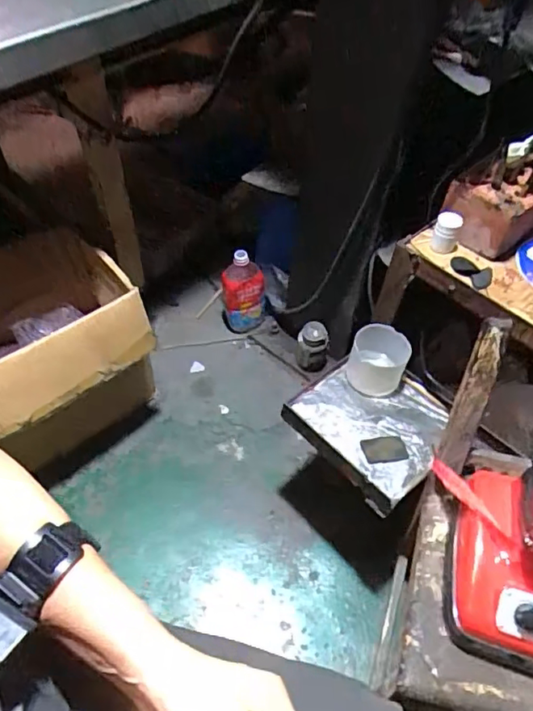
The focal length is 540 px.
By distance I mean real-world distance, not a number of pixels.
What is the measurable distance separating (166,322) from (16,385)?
0.52 metres

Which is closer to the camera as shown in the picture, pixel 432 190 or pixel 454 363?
pixel 432 190

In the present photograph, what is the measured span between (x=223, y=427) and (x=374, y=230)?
0.49m

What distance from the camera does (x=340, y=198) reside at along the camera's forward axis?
996 mm

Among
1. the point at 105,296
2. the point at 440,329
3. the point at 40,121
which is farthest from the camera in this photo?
the point at 40,121

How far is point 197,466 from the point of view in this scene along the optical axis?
1062mm

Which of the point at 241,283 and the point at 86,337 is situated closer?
the point at 86,337

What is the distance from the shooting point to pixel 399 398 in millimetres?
863

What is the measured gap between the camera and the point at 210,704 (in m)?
0.34

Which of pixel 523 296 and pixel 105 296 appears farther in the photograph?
pixel 105 296

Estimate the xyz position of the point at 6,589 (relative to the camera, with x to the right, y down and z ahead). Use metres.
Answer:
(-0.176, 0.158, 0.362)

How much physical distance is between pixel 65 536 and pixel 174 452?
70.4 centimetres

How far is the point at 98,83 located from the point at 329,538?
2.959 ft

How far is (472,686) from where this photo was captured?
1.943 feet

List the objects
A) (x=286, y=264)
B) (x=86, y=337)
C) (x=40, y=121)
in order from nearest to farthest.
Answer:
1. (x=86, y=337)
2. (x=286, y=264)
3. (x=40, y=121)

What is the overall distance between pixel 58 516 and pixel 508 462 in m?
0.57

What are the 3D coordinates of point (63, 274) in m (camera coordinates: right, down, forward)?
(-0.367, -0.147, 0.967)

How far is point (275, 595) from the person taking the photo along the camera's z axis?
3.005 ft

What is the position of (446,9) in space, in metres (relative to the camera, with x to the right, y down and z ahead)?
(0.235, -0.453, 0.701)

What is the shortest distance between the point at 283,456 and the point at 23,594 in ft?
2.41

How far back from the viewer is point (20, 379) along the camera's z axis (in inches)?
31.61

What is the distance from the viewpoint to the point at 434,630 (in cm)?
63.0

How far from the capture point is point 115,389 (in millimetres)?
1079
